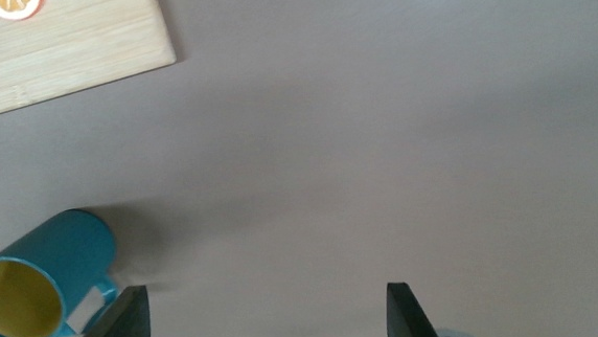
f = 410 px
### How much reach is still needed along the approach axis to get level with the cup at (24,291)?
The cup at (24,291) is 192 mm ahead.

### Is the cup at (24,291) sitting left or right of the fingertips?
Left!

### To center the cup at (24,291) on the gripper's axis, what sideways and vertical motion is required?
You'd move 233 mm left and 96 mm down.

